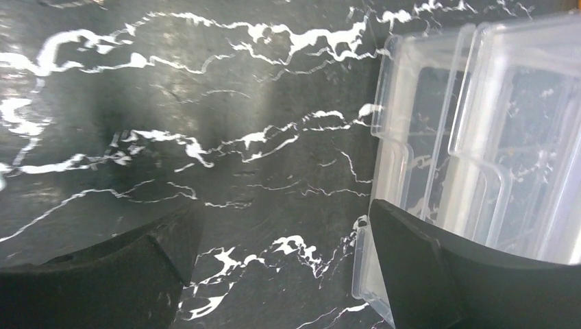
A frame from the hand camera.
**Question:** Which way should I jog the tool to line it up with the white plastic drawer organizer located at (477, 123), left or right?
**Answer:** Right.

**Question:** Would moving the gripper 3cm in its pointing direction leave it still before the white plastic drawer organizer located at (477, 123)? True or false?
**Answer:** True.

